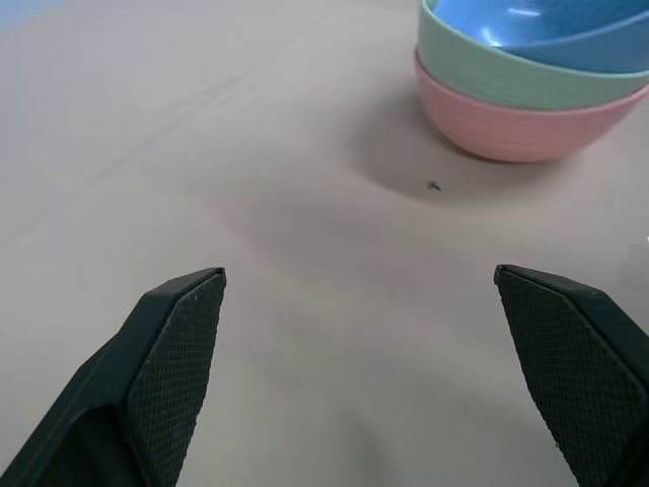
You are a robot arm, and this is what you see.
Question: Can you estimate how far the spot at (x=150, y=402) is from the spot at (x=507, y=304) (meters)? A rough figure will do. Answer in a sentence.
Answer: A string stretched from the spot at (x=507, y=304) to the spot at (x=150, y=402) would measure 0.08 m.

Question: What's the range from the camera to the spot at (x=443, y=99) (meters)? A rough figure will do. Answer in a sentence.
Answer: Along the camera's viewing axis, the spot at (x=443, y=99) is 0.23 m out.

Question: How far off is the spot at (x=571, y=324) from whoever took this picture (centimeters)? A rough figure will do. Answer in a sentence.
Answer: The spot at (x=571, y=324) appears at a camera distance of 7 cm.

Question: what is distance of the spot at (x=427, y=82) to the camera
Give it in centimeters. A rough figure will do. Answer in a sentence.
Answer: The estimated depth of the spot at (x=427, y=82) from the camera is 24 cm.

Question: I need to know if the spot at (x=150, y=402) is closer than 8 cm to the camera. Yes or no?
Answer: yes

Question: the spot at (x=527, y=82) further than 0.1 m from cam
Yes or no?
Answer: yes

